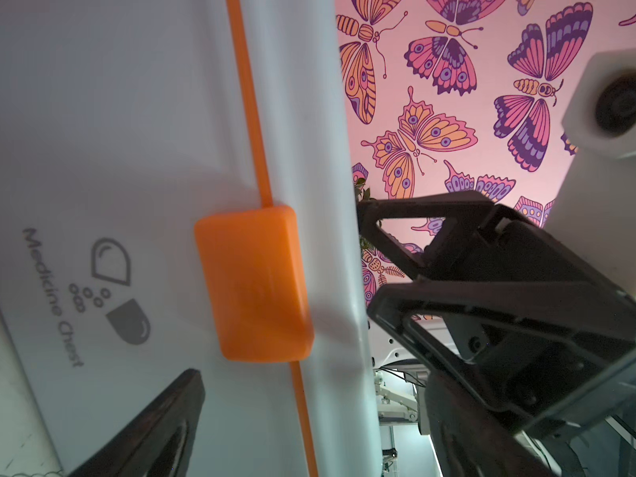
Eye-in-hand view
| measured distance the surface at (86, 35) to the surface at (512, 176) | 759 mm |
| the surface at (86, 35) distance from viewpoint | 77 mm |
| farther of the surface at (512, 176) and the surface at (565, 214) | the surface at (512, 176) |
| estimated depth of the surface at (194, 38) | 70 mm |
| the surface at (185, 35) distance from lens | 70 mm |
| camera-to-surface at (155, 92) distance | 76 mm |
